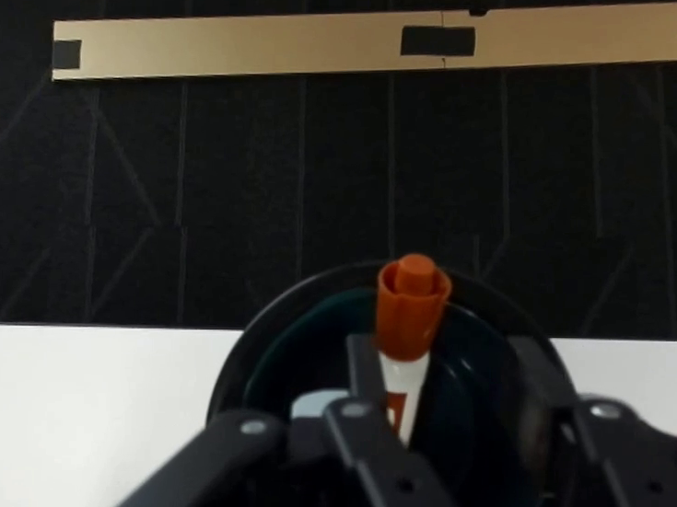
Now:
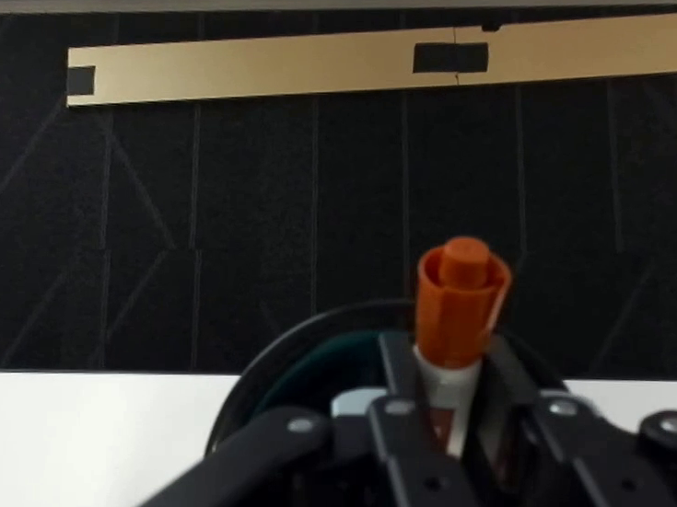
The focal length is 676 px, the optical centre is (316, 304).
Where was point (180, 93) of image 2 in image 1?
[167, 69]
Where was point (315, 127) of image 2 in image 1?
[302, 107]
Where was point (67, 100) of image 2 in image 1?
[53, 74]
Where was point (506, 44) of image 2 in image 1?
[492, 29]
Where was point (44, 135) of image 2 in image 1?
[29, 109]
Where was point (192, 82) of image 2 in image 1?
[179, 59]
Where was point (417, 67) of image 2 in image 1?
[405, 50]
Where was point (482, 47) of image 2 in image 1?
[469, 31]
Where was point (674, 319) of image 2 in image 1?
[651, 303]
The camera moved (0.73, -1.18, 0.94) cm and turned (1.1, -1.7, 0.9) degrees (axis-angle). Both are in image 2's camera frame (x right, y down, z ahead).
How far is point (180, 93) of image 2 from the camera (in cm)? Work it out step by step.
Same point in image 1: (167, 69)
Lens distortion: small
Corrected for the turn = (167, 69) rotated by (-1.1, 1.7, -0.9) degrees = (185, 87)
Shift in y = 87 - 93 = -6 px, too small to triangulate
Depth by eye ~ 112.4 cm
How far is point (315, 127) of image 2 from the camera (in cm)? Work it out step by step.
Same point in image 1: (302, 107)
Lens distortion: small
Corrected for the turn = (302, 107) rotated by (-1.1, 1.7, -0.9) degrees = (319, 121)
Shift in y = 121 - 127 = -6 px, too small to triangulate
Depth by eye ~ 110.8 cm
